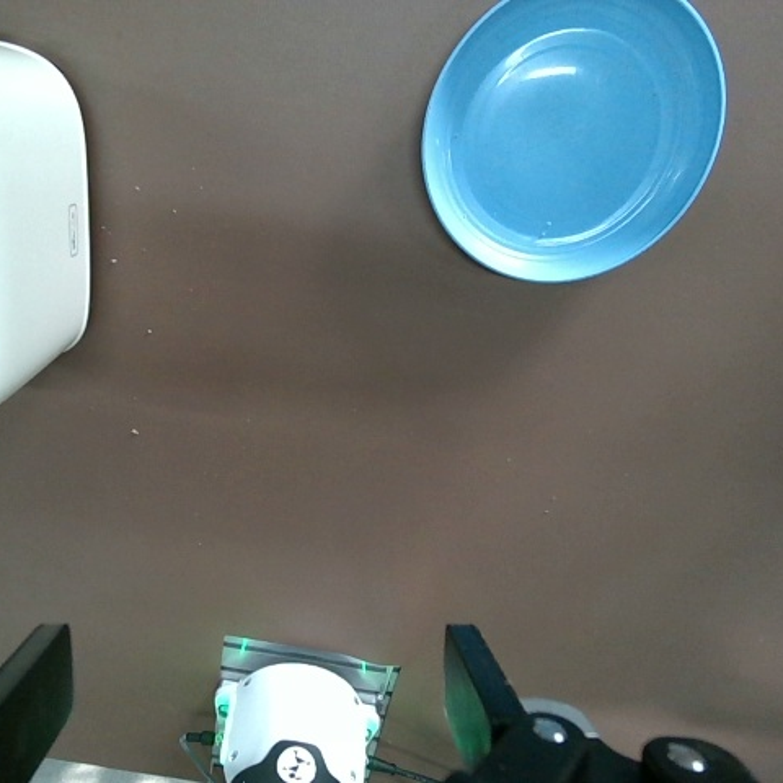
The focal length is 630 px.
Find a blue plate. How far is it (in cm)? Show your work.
Position in the image: (576, 115)
Edges: (423, 141), (720, 141)
Span in pixels = 720 − 423 = 297 px
True span ≈ 19.7 cm
Depth = focal length × true span ÷ span in pixels = 630 × 19.7 ÷ 297 = 41.8 cm
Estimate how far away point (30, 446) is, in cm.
59.9
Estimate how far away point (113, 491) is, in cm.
61.5
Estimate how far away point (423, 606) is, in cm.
64.9
